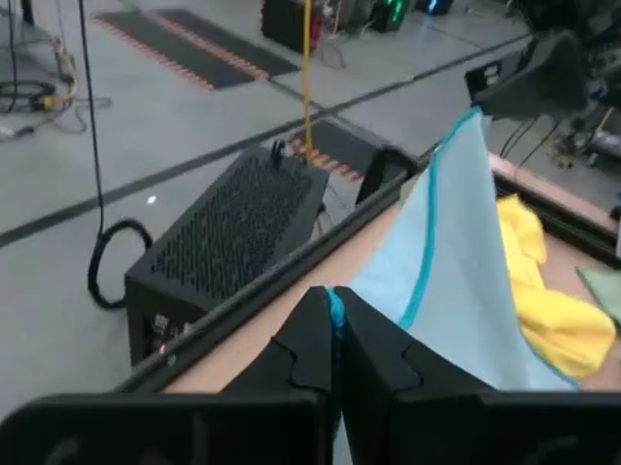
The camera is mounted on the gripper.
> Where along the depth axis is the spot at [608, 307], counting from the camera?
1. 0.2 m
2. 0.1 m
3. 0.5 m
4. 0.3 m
3
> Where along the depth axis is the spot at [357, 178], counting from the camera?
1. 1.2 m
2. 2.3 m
2
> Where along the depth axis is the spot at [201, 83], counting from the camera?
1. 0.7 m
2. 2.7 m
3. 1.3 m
2
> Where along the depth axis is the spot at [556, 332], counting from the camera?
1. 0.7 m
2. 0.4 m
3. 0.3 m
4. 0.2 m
2
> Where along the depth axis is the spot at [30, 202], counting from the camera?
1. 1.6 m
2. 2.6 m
1
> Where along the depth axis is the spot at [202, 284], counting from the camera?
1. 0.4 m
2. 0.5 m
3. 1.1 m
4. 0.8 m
4
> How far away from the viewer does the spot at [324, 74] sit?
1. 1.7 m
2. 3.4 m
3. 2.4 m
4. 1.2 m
2
